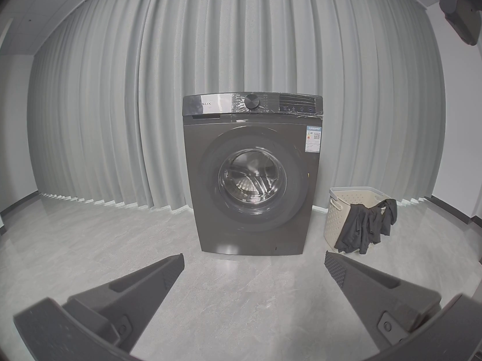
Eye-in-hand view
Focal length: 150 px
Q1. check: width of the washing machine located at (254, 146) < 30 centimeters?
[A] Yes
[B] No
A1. [B]

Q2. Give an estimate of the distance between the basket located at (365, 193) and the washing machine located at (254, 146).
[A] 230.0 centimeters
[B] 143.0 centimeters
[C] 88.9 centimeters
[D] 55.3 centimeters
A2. [C]

